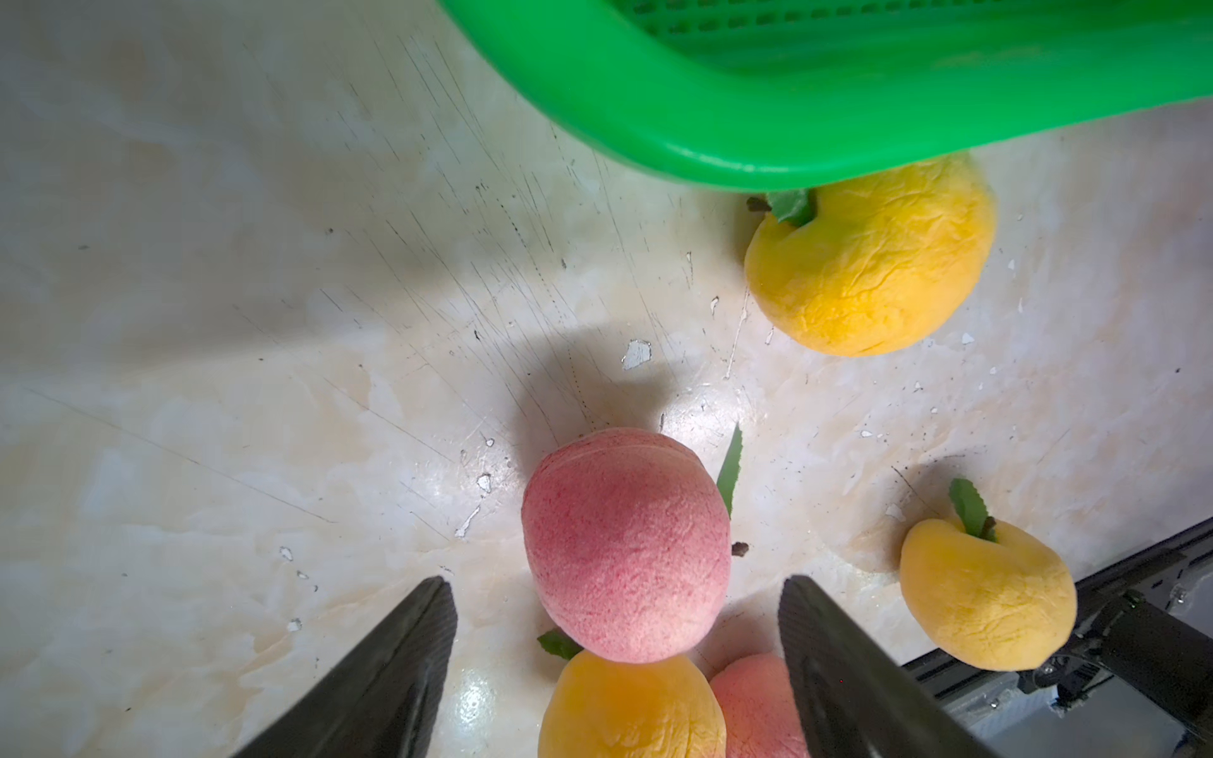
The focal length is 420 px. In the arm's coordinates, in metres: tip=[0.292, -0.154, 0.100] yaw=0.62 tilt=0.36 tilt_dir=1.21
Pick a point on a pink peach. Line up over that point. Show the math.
Pink peach: pixel (627, 545)
Going straight down, the gripper lands at: (571, 504)
Offset right in the image ≈ 0.013 m
Offset up in the image ≈ -0.007 m
Image right, in the arm's axes = (cos(yaw), sin(yaw)) = (cos(0.62), sin(0.62)) = (0.814, 0.581)
Image up, in the arm's axes = (-sin(yaw), cos(yaw)) = (-0.581, 0.814)
Move = offset right × image right + offset up × image up = 0.013 × (0.814, 0.581) + (-0.007) × (-0.581, 0.814) = (0.015, 0.002) m
Target = tip + move = (0.292, -0.154) + (0.015, 0.002) = (0.307, -0.152) m
Length of the move = √(0.015² + 0.002²) = 0.015 m
Lined up already (within 0.02 m)? 0.015 < 0.02, so yes
